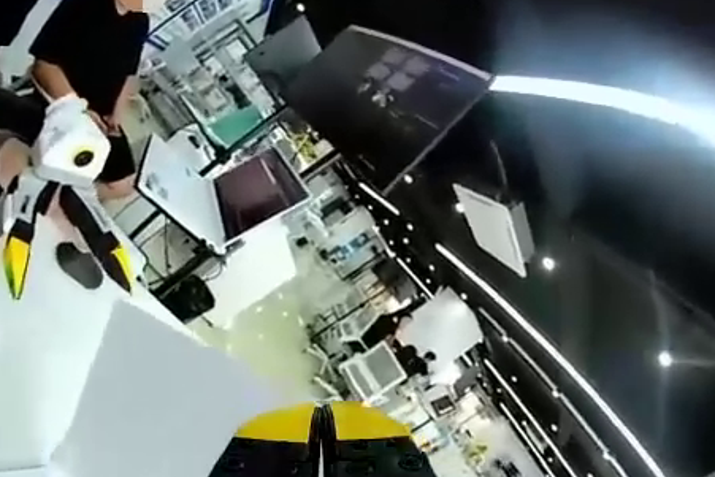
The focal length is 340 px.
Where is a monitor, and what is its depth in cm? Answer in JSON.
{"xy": [257, 186], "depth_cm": 85.4}
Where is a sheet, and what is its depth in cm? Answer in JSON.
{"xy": [146, 392], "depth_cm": 45.0}
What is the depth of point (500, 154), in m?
2.78
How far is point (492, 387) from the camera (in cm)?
464.2
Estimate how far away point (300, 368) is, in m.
3.48
